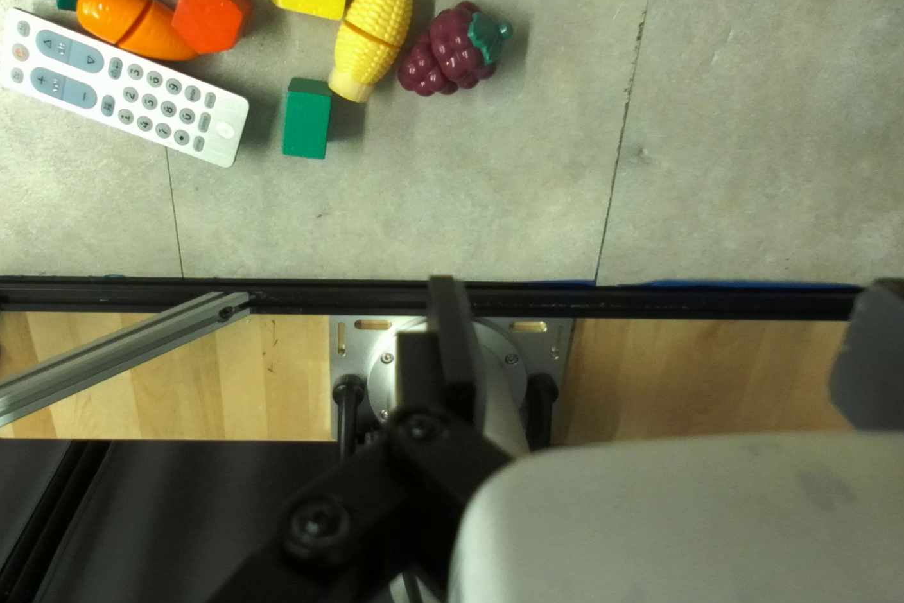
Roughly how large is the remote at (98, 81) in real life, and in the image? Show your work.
Physical size ≈ 14.8 cm
Endpoints: (5, 45), (240, 136)
Apparent size = sqrt((240 - 5)^2 + (136 - 45)^2) = 252 px
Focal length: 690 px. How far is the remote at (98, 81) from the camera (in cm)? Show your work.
Distance = focal length * physical size / apparent size = 690 * 14.8 / 252 = 40.5 cm
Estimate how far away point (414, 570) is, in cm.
11.0
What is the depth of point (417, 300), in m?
0.507
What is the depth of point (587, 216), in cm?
48.6
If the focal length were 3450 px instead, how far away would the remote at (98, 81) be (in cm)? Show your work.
Distance = focal length * physical size / apparent size = 3450 * 14.8 / 252 = 202.6 cm
